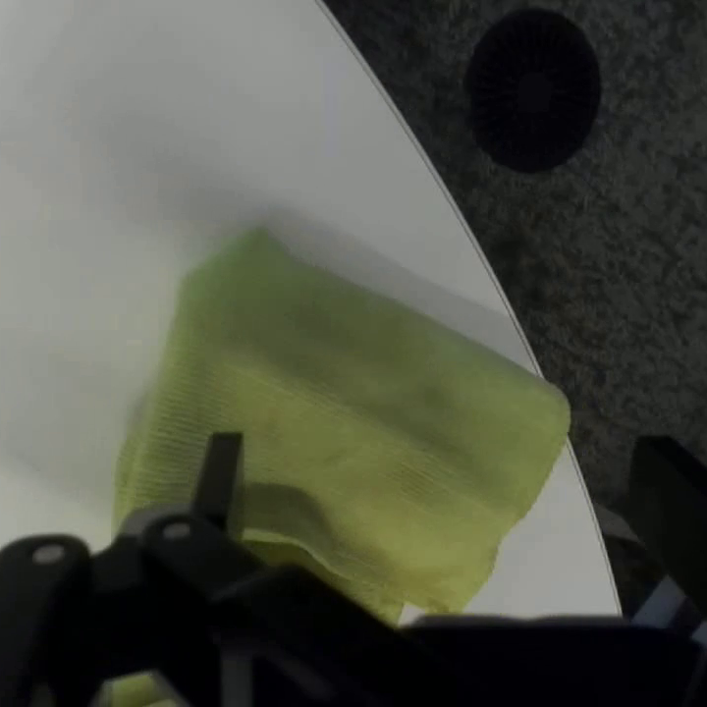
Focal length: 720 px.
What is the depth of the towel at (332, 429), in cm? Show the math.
Actual size ≈ 13.0 cm
Edges: (160, 365), (532, 503)
Apparent size = sqrt((532 - 160)^2 + (503 - 365)^2) = 397 px
Depth = focal length * actual size / apparent size = 720 * 13.0 / 397 = 23.6 cm
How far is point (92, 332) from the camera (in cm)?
22.4
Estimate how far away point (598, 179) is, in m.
1.034
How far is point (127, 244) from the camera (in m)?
0.221
